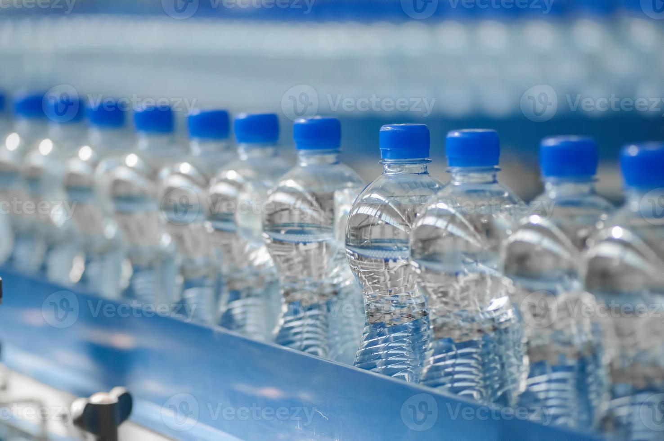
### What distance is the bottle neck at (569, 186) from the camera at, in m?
0.614 m

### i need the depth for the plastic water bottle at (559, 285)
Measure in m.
0.641 m

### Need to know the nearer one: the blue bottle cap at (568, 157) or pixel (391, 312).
the blue bottle cap at (568, 157)

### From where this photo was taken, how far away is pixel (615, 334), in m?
0.596 m

